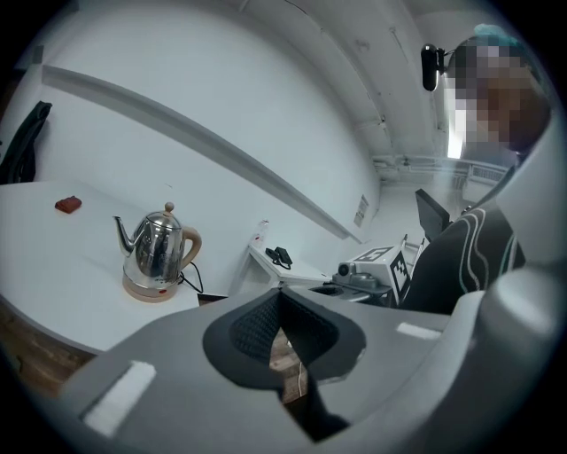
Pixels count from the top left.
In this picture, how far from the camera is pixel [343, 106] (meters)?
1.470 m
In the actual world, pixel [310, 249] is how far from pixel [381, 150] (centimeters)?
229.5 cm
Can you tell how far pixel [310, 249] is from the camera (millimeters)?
1907 mm
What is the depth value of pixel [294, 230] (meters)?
1.625 m
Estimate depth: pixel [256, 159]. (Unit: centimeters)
100.7 cm
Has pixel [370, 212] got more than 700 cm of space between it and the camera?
No
